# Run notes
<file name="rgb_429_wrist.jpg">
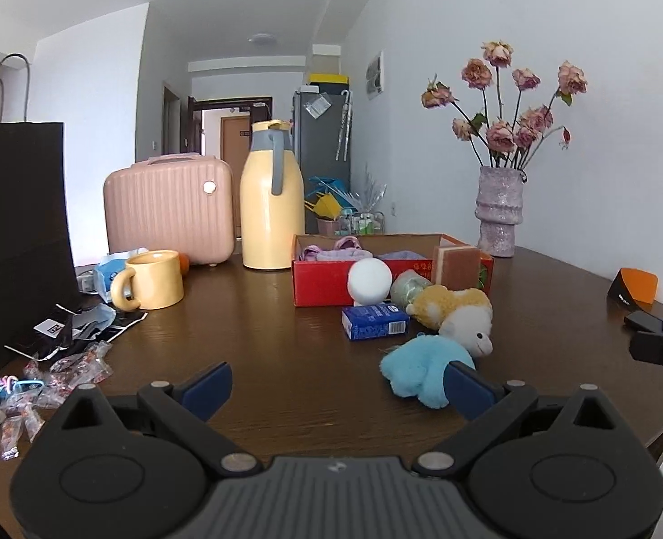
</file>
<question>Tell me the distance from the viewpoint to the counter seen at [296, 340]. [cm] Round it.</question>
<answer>40</answer>
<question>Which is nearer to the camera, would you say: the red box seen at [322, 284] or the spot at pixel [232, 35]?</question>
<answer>red box seen at [322, 284]</answer>
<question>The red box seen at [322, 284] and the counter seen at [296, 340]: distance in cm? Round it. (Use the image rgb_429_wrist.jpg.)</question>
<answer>11</answer>
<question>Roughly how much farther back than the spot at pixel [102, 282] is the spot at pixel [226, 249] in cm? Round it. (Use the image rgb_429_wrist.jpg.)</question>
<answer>22</answer>
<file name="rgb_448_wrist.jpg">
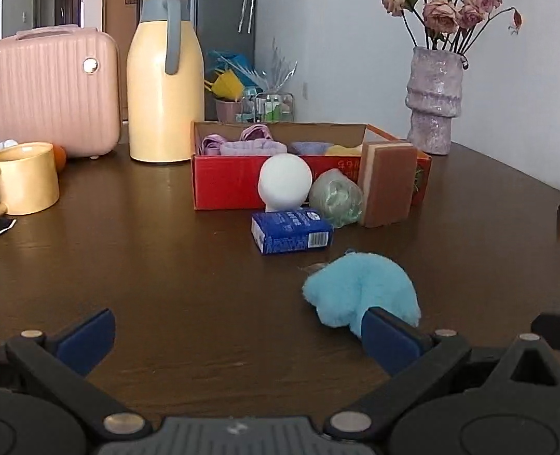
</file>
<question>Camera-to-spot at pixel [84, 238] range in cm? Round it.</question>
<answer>38</answer>
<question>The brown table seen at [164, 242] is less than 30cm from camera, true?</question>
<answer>No.</answer>
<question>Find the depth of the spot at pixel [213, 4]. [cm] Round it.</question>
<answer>273</answer>
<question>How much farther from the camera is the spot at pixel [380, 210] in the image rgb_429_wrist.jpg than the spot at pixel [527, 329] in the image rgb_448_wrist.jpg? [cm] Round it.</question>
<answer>214</answer>
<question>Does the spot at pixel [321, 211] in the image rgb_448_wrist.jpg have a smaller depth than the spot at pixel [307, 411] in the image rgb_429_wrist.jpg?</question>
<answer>No.</answer>
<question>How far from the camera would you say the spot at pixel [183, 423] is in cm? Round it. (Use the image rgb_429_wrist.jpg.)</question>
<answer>7</answer>
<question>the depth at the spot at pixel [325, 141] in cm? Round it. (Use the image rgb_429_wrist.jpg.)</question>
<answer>310</answer>
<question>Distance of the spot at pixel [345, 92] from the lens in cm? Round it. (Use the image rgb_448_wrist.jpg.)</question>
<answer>164</answer>
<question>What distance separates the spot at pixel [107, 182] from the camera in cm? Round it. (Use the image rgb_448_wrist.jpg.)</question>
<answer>54</answer>
